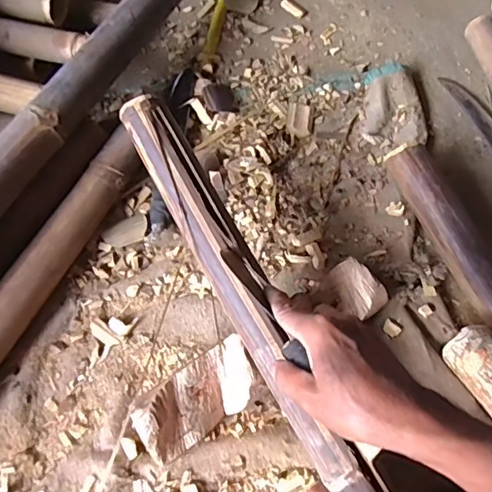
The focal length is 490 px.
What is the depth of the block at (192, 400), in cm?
51.0
